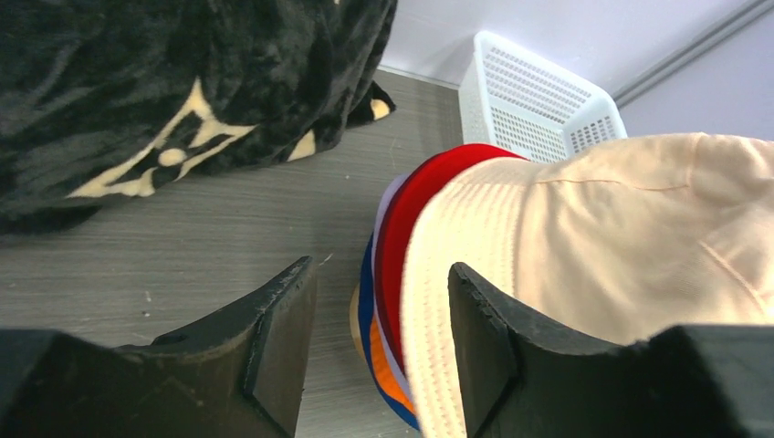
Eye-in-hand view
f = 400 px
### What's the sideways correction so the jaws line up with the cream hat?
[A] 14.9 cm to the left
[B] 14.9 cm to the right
[B]

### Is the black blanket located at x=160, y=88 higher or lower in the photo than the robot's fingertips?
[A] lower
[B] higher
[B]

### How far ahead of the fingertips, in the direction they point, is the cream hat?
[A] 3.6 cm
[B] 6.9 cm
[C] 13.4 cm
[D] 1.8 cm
[B]

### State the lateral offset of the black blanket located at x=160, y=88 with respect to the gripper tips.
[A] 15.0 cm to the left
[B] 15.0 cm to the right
[A]

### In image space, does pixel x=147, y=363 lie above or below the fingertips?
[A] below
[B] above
[A]

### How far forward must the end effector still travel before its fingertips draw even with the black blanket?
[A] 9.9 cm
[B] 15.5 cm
[B]

